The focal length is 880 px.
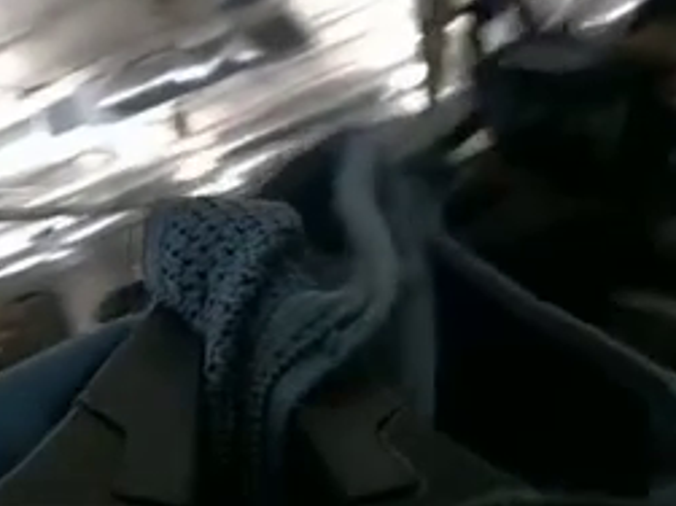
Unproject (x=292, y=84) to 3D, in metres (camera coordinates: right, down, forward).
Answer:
(-0.257, -0.916, 4.776)

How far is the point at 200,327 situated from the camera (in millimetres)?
90

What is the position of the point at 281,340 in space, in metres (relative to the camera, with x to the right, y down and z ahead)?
(-0.006, 0.008, 0.085)

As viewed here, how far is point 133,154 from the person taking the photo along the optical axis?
15.674 feet

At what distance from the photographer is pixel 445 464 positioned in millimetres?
69

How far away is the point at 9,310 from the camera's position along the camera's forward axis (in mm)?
4531

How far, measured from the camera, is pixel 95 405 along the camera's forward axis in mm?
72

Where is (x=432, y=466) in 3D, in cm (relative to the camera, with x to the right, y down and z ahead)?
(0.6, 1.6, 6.9)

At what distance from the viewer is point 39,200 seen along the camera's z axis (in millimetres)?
4730

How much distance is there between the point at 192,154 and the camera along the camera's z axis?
488.8cm

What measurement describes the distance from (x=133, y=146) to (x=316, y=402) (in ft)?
15.955

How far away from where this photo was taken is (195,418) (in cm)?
7.3

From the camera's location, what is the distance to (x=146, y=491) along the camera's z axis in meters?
0.060
